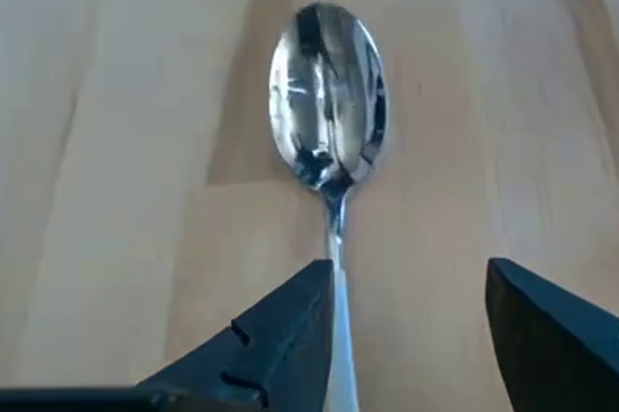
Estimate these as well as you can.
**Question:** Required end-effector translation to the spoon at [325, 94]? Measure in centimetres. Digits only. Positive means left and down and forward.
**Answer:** (2.2, -3.2, 4.0)

